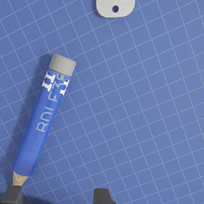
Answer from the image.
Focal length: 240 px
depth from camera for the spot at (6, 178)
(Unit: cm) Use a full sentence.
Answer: From where the picture was taken, the spot at (6, 178) is about 16.3 centimeters away.
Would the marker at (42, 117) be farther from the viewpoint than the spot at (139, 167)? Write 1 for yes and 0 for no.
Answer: 0
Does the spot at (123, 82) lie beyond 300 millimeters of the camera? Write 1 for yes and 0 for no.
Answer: 0
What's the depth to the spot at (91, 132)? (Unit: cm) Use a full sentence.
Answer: From where the picture was taken, the spot at (91, 132) is about 16.3 centimeters away.
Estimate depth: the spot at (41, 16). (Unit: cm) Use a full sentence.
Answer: From the viewpoint of this photo, the spot at (41, 16) is 14.8 centimeters away.
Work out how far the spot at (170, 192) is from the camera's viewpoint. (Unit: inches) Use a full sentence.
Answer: From the lens, the spot at (170, 192) is about 6.9 inches away.
